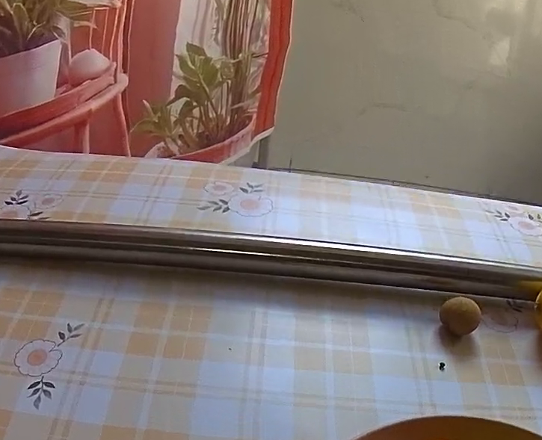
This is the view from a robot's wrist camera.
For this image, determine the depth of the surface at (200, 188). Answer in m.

It's roughly 0.509 m from the lens.

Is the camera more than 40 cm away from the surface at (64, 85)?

yes

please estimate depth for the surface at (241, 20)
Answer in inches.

The depth is 42.7 in.

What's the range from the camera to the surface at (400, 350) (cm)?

Close to 35.2 cm.

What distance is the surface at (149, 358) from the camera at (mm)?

The depth is 331 mm.

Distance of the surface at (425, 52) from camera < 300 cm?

yes

